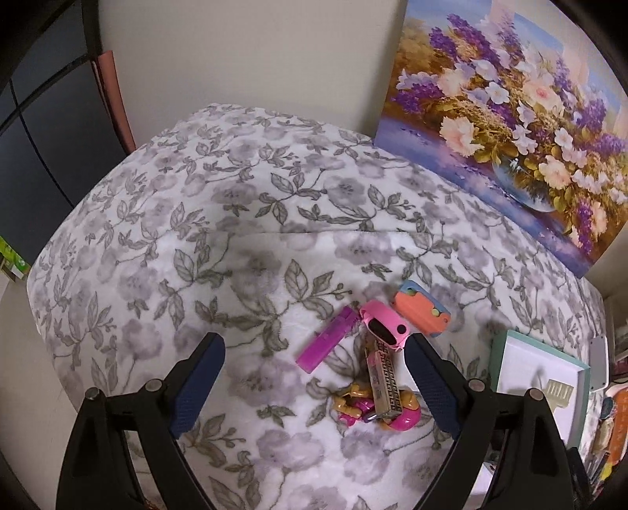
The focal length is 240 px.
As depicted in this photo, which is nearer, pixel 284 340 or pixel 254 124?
pixel 284 340

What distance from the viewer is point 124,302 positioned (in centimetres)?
24.2

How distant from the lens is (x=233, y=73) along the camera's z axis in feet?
1.516

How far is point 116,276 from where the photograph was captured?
0.259m

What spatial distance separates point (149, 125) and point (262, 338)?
119.0cm

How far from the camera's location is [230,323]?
24.2 cm

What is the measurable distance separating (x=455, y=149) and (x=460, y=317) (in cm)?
29.8

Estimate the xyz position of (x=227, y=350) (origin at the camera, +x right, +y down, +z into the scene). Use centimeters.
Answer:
(-8.8, 8.3, 22.8)

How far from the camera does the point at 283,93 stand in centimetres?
46.0

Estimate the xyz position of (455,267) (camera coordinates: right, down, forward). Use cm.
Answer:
(19.5, -0.3, 29.1)

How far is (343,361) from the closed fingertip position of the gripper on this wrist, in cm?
11.9

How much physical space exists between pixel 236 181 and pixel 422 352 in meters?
0.356

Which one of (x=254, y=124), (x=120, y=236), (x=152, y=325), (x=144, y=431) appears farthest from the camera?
(x=254, y=124)

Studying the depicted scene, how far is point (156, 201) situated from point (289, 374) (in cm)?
33.8

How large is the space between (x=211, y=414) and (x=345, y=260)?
0.754 feet

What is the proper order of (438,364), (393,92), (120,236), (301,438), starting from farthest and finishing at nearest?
(393,92) > (120,236) > (301,438) > (438,364)

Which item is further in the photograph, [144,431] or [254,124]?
[254,124]

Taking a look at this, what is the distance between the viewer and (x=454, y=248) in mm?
296

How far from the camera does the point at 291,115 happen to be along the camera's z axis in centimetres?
47.6

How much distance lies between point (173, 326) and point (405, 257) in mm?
294

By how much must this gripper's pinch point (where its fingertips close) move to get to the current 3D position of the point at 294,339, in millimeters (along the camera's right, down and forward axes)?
(-18, 36, 109)

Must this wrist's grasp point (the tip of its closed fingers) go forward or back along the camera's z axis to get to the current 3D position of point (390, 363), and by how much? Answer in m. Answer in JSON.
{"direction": "forward", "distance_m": 0.079}

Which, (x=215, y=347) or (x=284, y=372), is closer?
(x=215, y=347)

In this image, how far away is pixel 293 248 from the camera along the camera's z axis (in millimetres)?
287

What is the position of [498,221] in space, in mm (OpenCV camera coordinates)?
(346, -89, 345)

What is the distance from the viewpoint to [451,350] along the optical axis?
23.5 centimetres

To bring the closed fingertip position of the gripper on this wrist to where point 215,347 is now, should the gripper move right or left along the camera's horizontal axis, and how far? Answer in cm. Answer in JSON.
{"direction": "left", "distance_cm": 4.6}
